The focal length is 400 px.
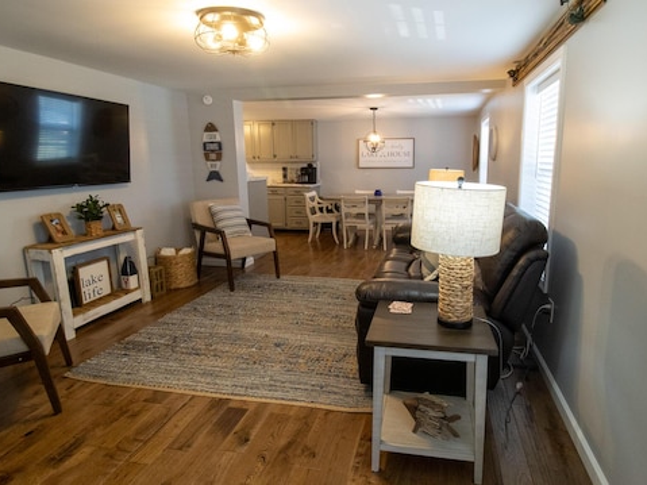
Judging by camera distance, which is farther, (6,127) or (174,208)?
(174,208)

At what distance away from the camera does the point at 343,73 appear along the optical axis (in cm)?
372

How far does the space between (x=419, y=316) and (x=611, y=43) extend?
1370mm

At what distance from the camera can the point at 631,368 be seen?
1.29m

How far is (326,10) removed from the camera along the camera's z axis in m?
2.15

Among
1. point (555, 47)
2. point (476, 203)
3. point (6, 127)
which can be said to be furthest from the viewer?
point (6, 127)

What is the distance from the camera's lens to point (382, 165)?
7758 millimetres

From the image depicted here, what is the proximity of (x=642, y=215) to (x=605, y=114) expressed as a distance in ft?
1.79

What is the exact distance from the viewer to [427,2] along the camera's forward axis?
205 cm

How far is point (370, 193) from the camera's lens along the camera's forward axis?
21.8 ft

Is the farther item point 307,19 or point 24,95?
point 24,95

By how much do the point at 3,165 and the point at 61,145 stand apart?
475 millimetres

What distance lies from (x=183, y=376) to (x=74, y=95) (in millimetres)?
2452

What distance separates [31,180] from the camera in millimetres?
3091

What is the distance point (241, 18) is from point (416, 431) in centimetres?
225

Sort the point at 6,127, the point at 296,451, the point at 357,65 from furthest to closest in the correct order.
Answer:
the point at 357,65 → the point at 6,127 → the point at 296,451

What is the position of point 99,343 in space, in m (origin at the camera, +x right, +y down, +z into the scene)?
(-1.59, 0.73, 3.00)

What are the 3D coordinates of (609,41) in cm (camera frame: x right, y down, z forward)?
(117, -82, 155)

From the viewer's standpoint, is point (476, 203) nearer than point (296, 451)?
Yes

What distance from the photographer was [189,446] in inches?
74.5

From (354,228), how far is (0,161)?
14.9ft

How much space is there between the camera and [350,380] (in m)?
2.36

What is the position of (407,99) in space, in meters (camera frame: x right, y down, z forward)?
(1.11, -1.88, 5.20)
